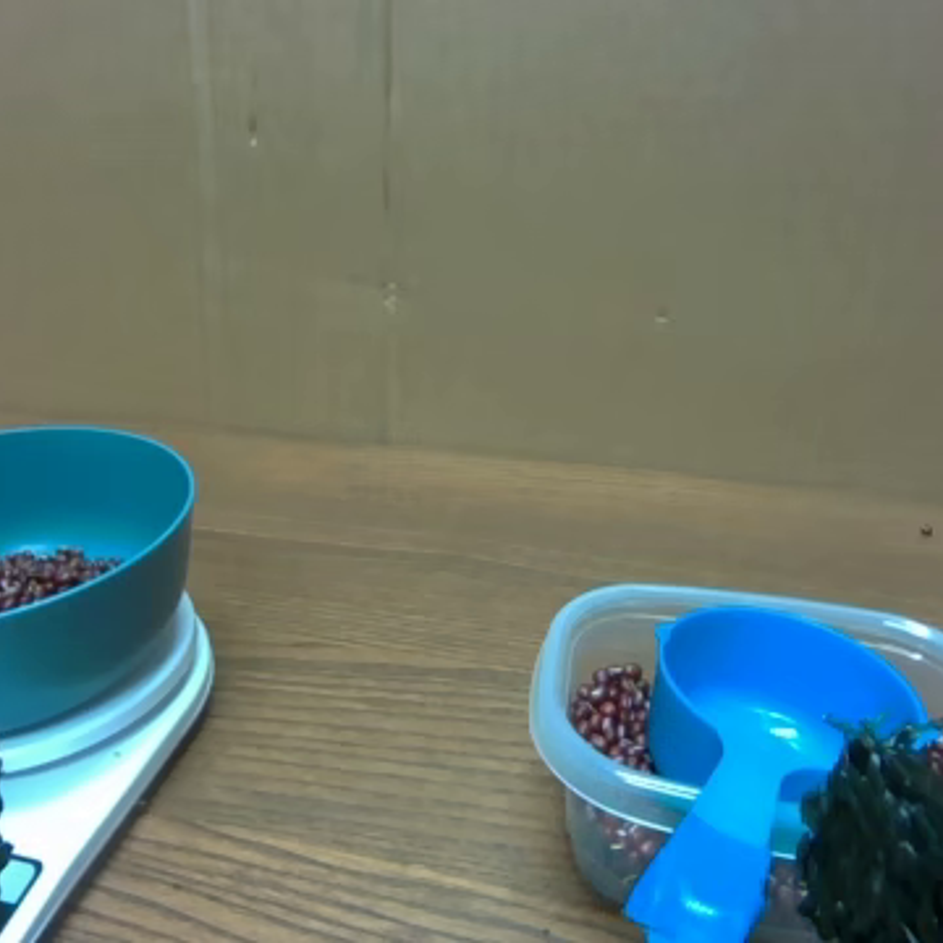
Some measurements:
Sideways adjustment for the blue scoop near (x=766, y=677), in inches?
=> Should be 5.2 inches right.
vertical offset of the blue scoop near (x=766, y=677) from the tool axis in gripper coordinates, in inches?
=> The TCP, moving up or down in gripper coordinates to center on the blue scoop near (x=766, y=677), needs to go 5.4 inches down.
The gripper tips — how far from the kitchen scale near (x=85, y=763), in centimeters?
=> That's about 26.7 centimeters.
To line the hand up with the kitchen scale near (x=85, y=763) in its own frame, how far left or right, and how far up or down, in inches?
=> Move the gripper 5.0 inches left and 6.4 inches down.
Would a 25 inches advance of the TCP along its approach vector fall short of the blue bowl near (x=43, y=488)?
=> no
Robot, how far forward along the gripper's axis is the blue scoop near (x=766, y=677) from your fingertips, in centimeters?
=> Approximately 19.3 centimeters.
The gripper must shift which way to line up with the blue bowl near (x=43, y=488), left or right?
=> Left, judging by the image.
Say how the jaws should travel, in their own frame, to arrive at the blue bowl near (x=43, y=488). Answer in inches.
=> In the end effector's own frame, reaching the blue bowl near (x=43, y=488) takes a move of 7.4 inches left, 4.4 inches down and 11.9 inches forward.
